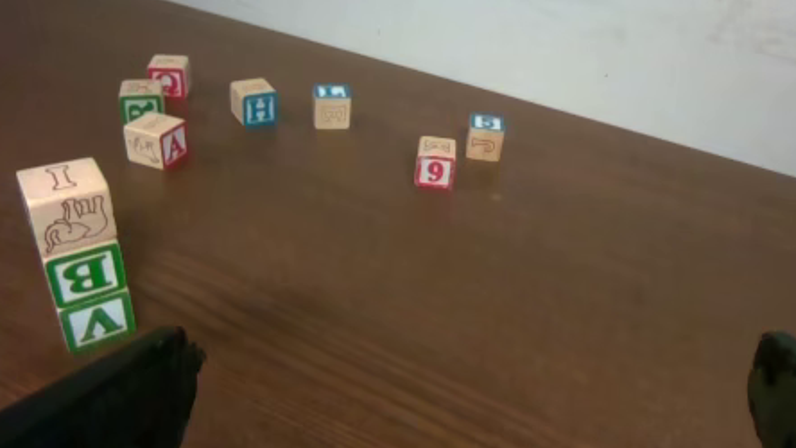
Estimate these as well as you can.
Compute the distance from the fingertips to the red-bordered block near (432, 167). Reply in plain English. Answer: Around 36.5 cm to the red-bordered block near (432, 167).
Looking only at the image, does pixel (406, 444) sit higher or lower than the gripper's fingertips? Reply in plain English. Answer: Pixel (406, 444) is lower in the image.
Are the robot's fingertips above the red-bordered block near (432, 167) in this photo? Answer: No.
